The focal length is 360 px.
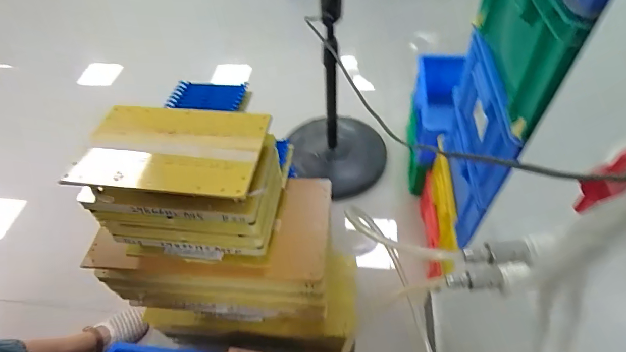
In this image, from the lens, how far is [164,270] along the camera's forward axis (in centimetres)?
59.7

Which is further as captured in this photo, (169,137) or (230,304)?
(230,304)

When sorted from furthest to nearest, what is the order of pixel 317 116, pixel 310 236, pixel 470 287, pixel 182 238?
1. pixel 317 116
2. pixel 310 236
3. pixel 182 238
4. pixel 470 287

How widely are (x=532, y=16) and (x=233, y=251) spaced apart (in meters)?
0.53

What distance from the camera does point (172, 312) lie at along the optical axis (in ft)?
2.71

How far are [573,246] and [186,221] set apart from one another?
0.45m

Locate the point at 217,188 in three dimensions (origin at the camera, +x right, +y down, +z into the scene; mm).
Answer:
(-116, 16, 443)

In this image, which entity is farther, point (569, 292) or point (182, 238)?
point (182, 238)

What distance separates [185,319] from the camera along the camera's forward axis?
835 millimetres

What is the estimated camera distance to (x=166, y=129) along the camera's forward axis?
532 mm

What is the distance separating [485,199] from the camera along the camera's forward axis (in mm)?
614

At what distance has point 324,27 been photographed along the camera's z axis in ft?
3.06

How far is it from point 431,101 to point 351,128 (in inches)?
12.15

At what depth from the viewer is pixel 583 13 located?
1.218 ft

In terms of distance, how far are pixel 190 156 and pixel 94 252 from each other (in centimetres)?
27.5

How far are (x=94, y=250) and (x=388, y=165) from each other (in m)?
0.94

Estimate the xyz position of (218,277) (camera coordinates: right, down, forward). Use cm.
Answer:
(-15.3, 16.4, 59.2)

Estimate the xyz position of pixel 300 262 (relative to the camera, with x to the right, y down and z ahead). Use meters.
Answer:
(-0.020, 0.138, 0.576)

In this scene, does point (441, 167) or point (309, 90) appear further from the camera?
point (309, 90)

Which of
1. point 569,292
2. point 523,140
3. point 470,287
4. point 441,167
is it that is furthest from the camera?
point 441,167

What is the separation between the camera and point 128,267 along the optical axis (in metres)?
0.60

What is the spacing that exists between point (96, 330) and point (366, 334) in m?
0.72

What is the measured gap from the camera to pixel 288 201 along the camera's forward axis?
0.65m
